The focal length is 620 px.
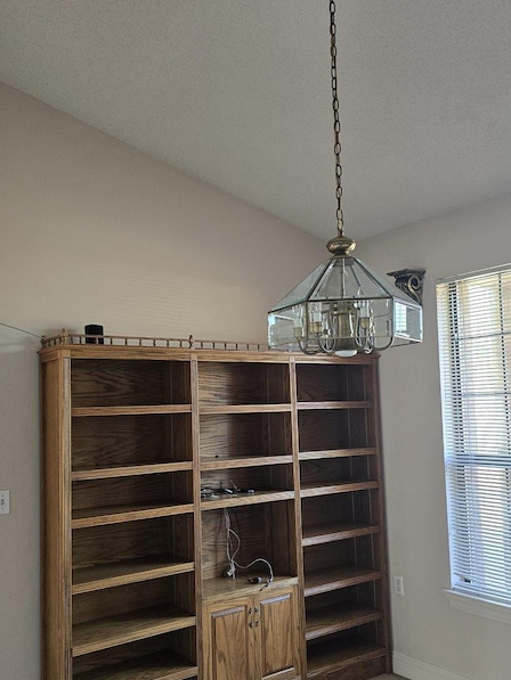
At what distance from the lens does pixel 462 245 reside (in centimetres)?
338

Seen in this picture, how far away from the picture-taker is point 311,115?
2786mm

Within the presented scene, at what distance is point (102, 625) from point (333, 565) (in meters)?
1.55

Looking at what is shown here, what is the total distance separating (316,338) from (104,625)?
206 centimetres

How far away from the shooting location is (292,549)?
3334 millimetres

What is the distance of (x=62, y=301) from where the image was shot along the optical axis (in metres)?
3.06

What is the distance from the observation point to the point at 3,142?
2960mm

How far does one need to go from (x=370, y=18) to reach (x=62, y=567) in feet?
8.01

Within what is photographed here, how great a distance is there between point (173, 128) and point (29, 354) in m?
1.31

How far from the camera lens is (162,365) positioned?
10.8 feet

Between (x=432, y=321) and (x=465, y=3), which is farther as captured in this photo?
(x=432, y=321)

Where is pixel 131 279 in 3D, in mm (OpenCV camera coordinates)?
(-658, -319, 3295)

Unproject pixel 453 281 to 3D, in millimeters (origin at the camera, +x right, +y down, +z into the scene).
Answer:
(1084, -316, 3415)

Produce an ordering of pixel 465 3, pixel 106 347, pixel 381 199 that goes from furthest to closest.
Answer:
pixel 381 199, pixel 106 347, pixel 465 3

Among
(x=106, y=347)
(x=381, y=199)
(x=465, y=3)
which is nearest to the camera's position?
(x=465, y=3)

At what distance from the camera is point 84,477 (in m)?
2.66

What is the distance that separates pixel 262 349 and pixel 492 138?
153 cm

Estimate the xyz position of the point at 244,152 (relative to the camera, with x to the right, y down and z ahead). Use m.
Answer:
(-0.06, -0.95, 3.19)

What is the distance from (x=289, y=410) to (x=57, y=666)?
1.65 metres

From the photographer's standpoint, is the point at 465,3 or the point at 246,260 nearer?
the point at 465,3

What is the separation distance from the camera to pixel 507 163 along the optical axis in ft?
9.56

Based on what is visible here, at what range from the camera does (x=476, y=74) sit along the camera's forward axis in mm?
2374

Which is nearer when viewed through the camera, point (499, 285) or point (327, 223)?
point (499, 285)
